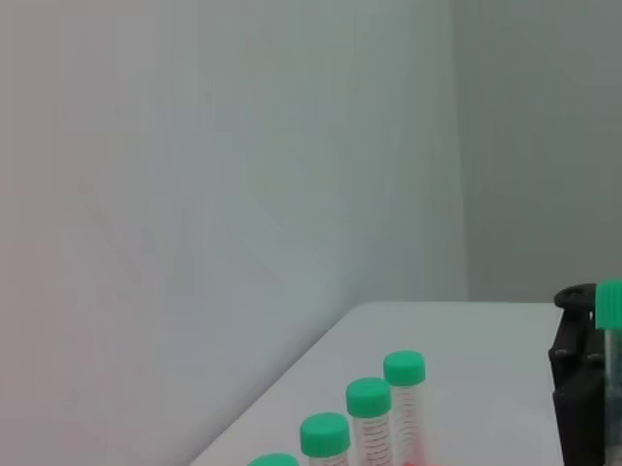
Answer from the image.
What's the green cap at [405, 365]'s width? Reply in plain English.
Answer: About 19 mm, judging by the image.
How far off is the green cap at [405, 365] from whoever took this picture? Reply in plain English.
Answer: Roughly 391 mm from the viewpoint.
Could you estimate how far the test tube at [323, 433] is from the camera? Reply in plain English.
Answer: About 337 mm from the camera.
